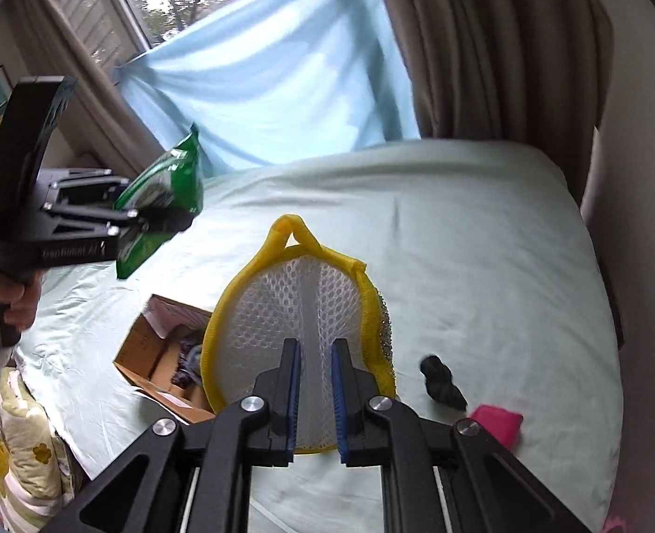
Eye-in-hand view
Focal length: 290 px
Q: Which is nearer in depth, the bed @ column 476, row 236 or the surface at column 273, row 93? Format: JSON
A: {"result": "bed @ column 476, row 236"}
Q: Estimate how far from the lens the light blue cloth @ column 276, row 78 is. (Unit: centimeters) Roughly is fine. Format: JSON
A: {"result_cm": 81}
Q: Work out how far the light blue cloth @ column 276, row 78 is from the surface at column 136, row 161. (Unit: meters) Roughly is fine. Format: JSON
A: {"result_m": 0.73}
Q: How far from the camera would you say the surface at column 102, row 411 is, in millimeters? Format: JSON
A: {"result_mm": 440}
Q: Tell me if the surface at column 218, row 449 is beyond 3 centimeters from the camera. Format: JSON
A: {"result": true}
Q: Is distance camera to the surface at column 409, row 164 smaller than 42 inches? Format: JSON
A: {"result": true}
